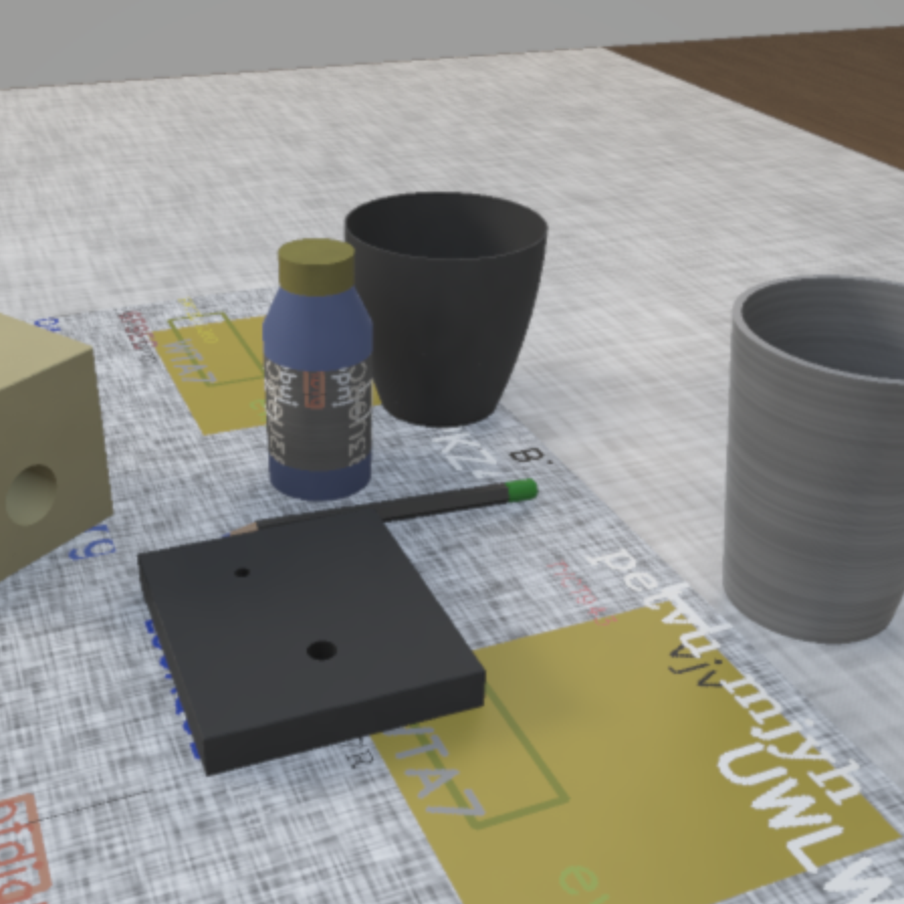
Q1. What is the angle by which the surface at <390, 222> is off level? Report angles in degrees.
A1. 86°

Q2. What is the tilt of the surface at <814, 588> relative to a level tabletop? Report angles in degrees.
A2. 83°

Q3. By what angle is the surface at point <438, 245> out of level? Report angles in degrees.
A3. 83°

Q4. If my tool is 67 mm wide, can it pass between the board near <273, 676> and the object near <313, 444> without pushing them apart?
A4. No

